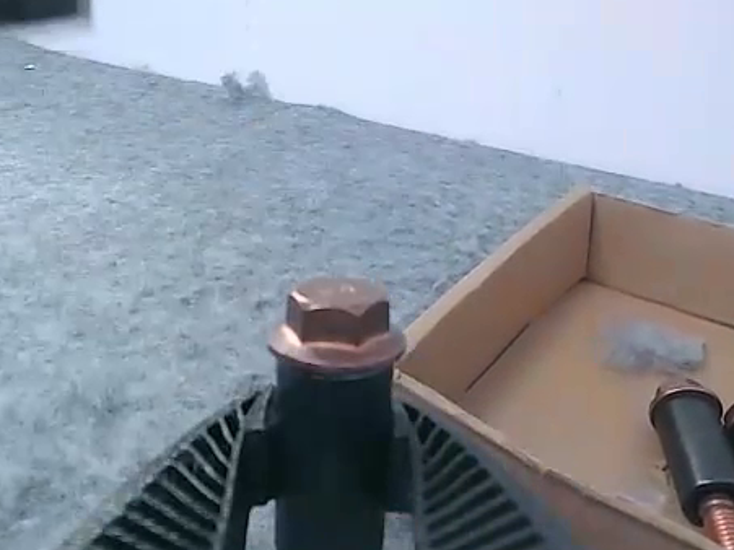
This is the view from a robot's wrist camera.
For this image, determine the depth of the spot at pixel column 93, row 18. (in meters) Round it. 0.58 m.
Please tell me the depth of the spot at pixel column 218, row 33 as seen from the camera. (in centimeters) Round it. 53 cm.
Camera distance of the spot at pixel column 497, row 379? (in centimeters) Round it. 25 cm.
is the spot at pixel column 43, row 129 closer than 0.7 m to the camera Yes.
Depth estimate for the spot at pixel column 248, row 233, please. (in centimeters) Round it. 34 cm.
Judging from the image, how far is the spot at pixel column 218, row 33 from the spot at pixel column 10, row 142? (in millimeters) 170 mm.
